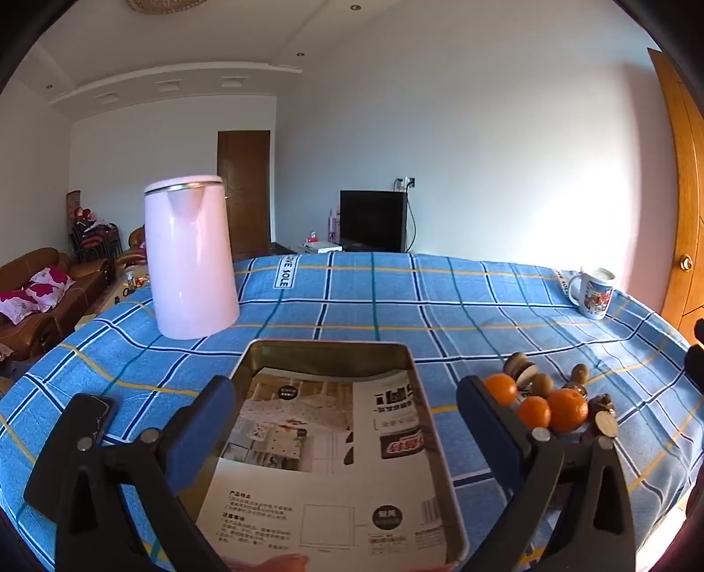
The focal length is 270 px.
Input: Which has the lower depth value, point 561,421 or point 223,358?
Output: point 561,421
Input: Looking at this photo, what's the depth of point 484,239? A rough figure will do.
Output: about 1.3 m
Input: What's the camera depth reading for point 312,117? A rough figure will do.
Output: about 2.6 m
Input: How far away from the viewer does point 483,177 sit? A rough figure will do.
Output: about 1.2 m
